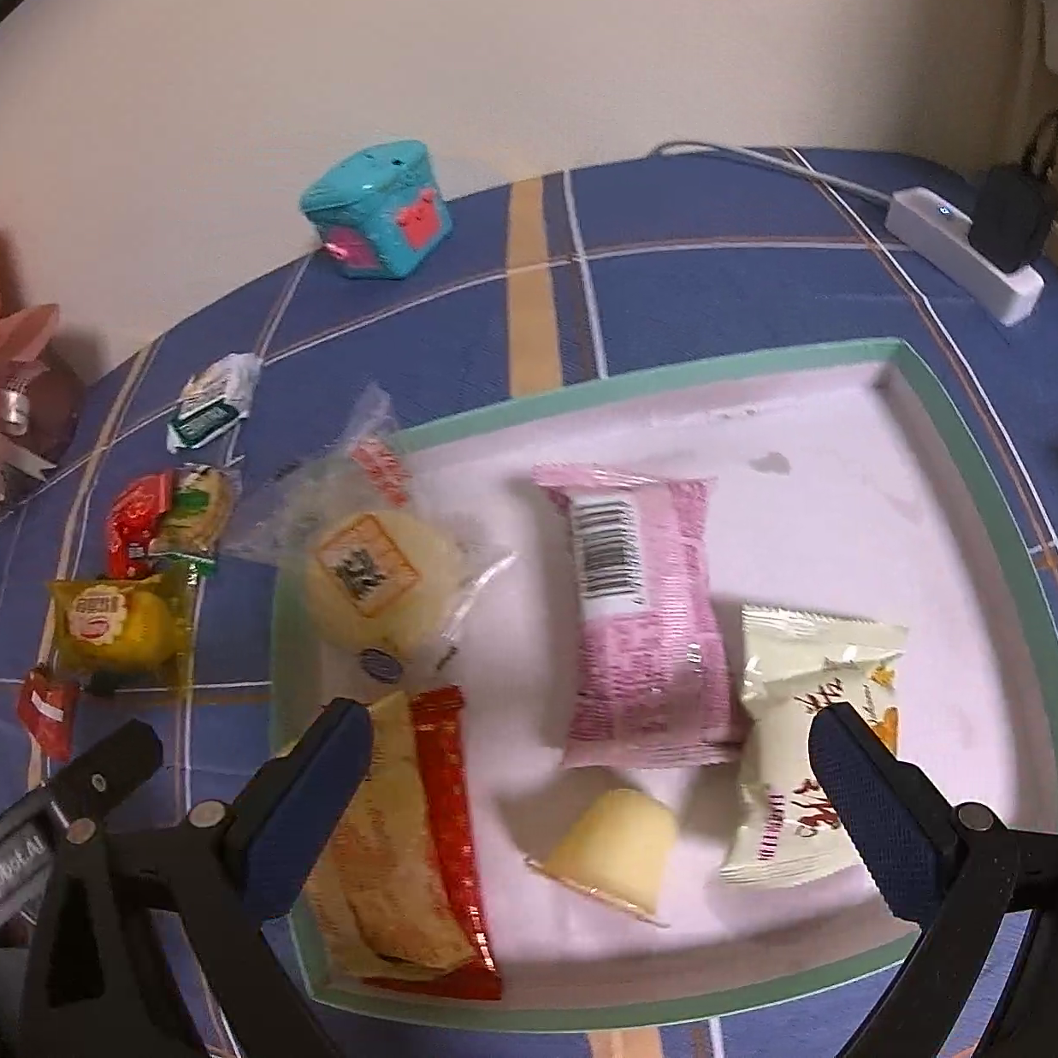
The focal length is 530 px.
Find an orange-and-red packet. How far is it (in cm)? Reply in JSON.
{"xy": [407, 845], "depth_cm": 14.2}
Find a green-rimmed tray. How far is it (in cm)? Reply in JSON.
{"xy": [997, 494], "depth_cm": 15.9}
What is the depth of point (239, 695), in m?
0.21
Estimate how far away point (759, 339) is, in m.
0.24
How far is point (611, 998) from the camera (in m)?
0.13
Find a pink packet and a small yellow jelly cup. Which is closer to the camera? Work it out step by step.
Pink packet: pixel (638, 623), depth ≈ 15.4 cm
Small yellow jelly cup: pixel (612, 845), depth ≈ 13.3 cm
Depths: 13.3 < 15.4
Closer to the camera: small yellow jelly cup
